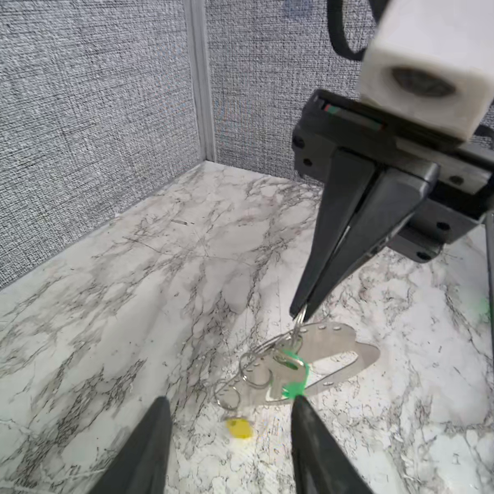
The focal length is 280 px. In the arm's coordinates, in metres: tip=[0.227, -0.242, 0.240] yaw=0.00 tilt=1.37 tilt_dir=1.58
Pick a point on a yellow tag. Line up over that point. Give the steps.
Yellow tag: at (239, 428)
Spot straight below the gripper: below the image
Offset right in the image ≈ 0.002 m
Offset up in the image ≈ 0.084 m
Image right, in the arm's axes = (cos(yaw), sin(yaw)) = (cos(0.00), sin(0.00)) = (1.000, 0.000)
Image up, in the arm's axes = (-sin(yaw), cos(yaw)) = (0.000, 1.000)
Move = offset right × image right + offset up × image up = 0.002 × (1.000, 0.000) + 0.084 × (0.000, 1.000) = (0.002, 0.084) m
New position = tip + move = (0.227, -0.242) + (0.002, 0.084) = (0.229, -0.158) m
Length of the move = √(0.002² + 0.084²) = 0.084 m
Lined up before the move (within 0.02 m)? 0.084 ≥ 0.02, so no
